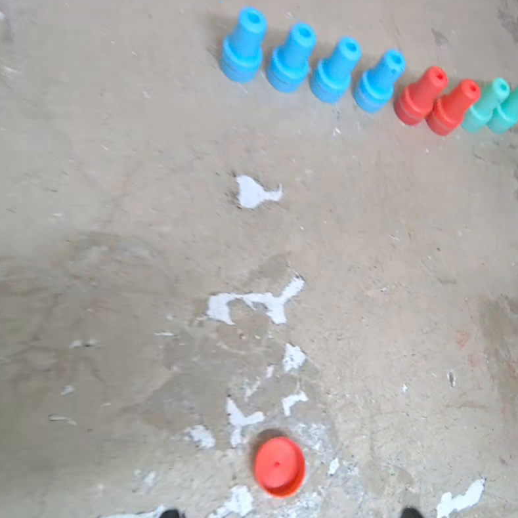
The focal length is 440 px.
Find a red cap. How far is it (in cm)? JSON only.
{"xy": [280, 466], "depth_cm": 22.8}
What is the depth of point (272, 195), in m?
0.277
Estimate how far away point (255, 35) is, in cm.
26.6
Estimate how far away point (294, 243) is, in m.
0.273
